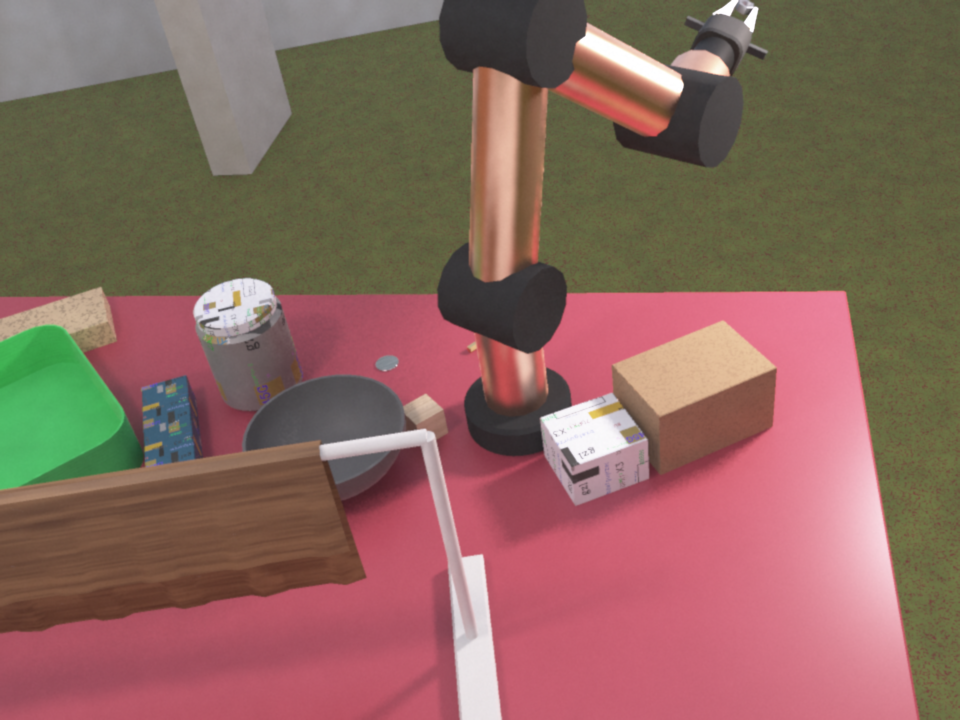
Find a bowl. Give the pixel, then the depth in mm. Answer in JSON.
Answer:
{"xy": [333, 422], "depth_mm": 1009}

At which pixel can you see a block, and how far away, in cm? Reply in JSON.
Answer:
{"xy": [425, 416], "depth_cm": 97.1}

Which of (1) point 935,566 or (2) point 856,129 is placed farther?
(2) point 856,129

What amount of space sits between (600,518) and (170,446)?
16.55 inches

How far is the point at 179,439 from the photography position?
0.986m

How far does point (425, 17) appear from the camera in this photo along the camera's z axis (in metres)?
3.915

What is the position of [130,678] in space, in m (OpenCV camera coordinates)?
(-0.284, 0.259, 0.820)

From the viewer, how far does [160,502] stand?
0.665 meters

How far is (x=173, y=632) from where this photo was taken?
851mm

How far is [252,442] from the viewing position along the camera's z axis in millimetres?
957

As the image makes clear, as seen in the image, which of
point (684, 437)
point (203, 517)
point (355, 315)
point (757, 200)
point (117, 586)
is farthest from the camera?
point (757, 200)

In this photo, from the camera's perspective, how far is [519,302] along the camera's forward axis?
844 mm

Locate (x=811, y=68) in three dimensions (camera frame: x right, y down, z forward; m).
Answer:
(1.045, -0.919, 3.186)

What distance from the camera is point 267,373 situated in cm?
102.8

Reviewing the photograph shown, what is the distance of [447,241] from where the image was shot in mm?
2687

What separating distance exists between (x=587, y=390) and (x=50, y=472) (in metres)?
0.520

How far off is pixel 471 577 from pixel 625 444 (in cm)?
17.6

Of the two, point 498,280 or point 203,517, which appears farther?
point 498,280

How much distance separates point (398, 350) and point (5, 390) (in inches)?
17.71
